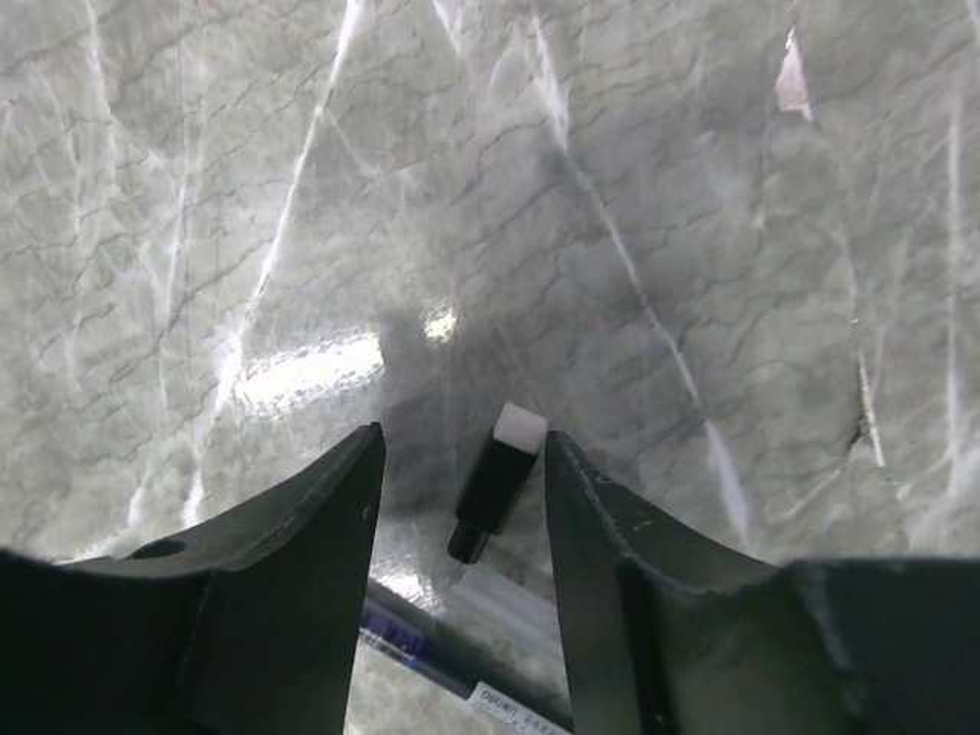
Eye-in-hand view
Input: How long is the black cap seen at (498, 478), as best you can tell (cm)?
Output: Approximately 4.2 centimetres.
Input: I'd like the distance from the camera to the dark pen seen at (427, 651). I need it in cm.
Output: Approximately 15.9 centimetres.
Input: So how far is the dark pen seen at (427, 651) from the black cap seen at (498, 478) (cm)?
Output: Approximately 5.1 centimetres.
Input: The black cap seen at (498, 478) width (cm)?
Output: Approximately 1.4 centimetres.
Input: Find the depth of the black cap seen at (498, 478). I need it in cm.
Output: Approximately 15.3 centimetres.
